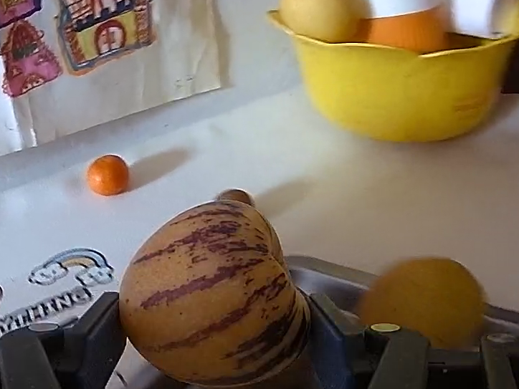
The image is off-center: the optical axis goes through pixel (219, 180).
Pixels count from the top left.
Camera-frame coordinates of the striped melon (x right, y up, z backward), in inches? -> (0.0, -1.2, -4.7)
